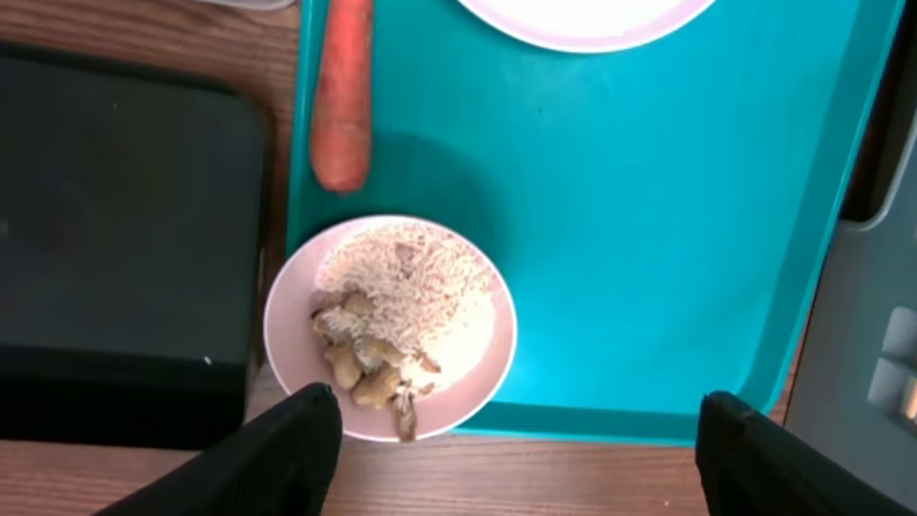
**Getting the teal tray near column 637, row 169 to the grey dish rack near column 914, row 296 means moving it which way on screen, right or left?**
right

**Ignoring left and right, is the grey dish rack near column 914, row 296 up or down from the teal tray near column 637, row 169 in the picture?**
down

